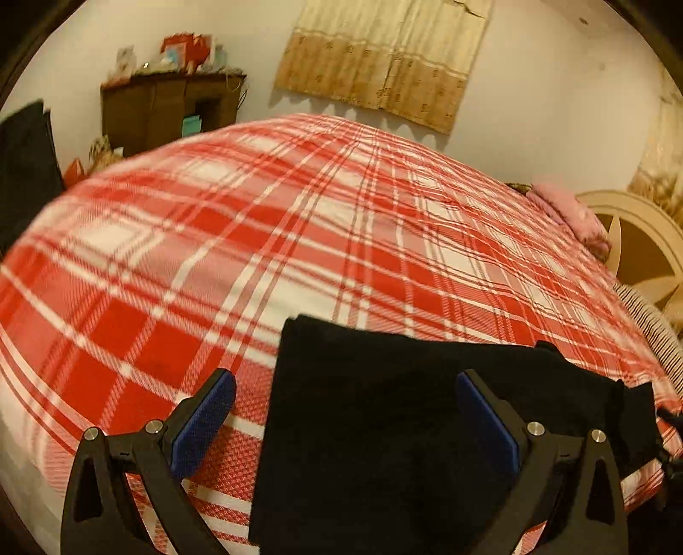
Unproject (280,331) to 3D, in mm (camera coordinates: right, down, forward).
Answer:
(-38, 22, 150)

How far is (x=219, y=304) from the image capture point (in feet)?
0.47

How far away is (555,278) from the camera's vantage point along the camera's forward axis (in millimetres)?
392

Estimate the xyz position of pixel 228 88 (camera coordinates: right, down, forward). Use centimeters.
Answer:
(-92.9, -164.7, 146.0)

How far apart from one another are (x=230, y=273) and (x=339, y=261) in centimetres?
9.1

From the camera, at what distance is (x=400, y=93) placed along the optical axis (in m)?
1.61

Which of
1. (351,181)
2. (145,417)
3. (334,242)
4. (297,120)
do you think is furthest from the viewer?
(297,120)

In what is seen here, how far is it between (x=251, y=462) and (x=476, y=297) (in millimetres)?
245

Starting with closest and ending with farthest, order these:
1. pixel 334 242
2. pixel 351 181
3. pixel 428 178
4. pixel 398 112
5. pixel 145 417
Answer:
1. pixel 145 417
2. pixel 334 242
3. pixel 351 181
4. pixel 428 178
5. pixel 398 112

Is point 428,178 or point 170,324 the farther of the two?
point 428,178

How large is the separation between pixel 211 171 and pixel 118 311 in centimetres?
21.2

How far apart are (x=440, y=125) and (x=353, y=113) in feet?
2.37

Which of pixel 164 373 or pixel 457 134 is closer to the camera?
pixel 164 373

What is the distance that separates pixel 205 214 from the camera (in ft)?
0.64

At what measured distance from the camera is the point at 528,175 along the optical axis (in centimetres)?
176.2

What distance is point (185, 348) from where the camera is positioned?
0.12 meters

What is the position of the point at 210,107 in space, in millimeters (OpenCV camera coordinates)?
(-1059, -1480, 1486)

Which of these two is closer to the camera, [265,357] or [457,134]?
[265,357]

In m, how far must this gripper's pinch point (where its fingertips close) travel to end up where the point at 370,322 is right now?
0.06

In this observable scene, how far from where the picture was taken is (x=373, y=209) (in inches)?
12.64

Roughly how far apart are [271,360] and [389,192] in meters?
0.34

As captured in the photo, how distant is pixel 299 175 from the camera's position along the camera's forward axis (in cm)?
32.8

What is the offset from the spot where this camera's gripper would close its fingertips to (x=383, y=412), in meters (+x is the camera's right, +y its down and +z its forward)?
(0.020, 0.026, -0.004)

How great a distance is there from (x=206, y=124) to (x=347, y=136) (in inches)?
66.77

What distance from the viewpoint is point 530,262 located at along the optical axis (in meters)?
0.40

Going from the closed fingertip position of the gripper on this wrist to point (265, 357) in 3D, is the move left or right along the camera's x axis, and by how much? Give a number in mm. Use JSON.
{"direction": "left", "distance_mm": 43}

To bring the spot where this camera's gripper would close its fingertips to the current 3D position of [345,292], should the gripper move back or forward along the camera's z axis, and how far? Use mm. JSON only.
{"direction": "forward", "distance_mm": 62}
